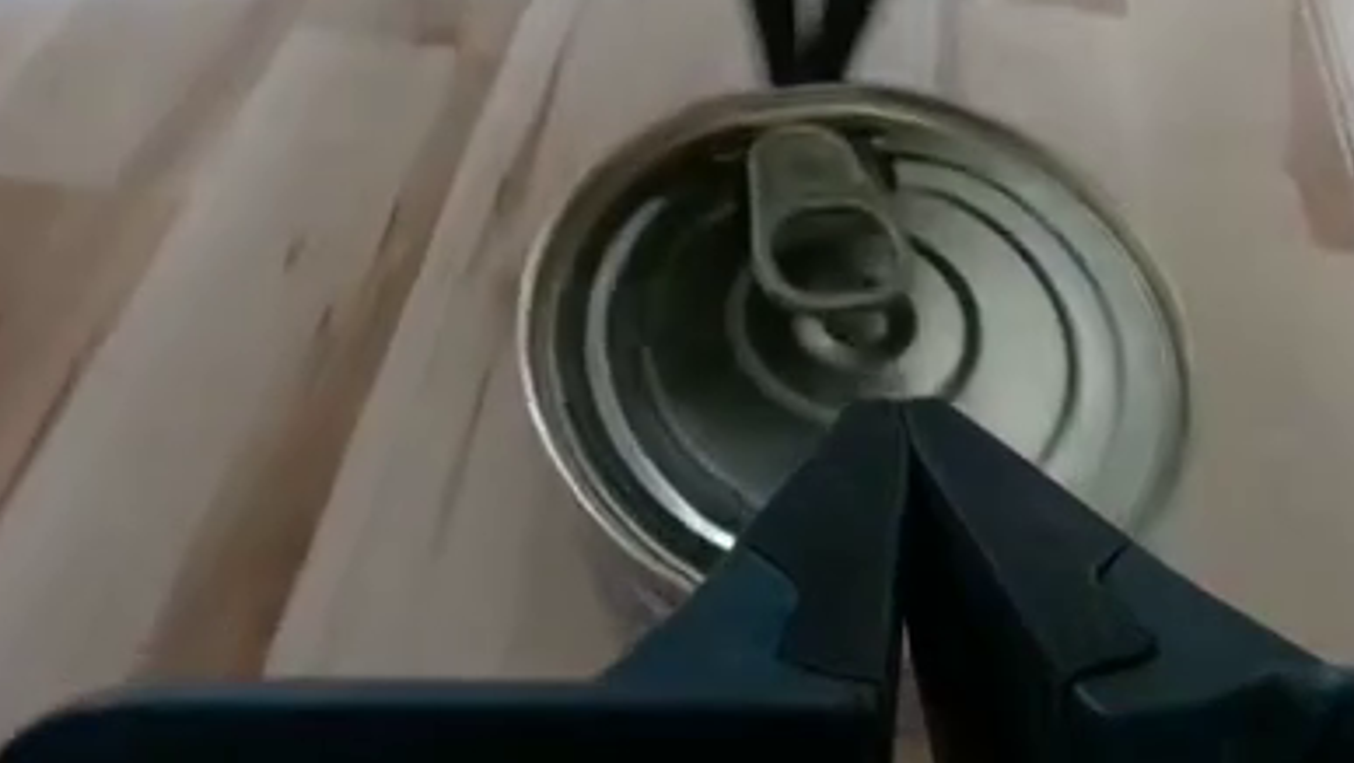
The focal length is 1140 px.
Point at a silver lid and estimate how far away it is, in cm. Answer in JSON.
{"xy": [753, 299], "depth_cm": 14.9}
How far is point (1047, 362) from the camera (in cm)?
15.1
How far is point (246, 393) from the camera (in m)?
0.178
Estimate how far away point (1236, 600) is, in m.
0.173
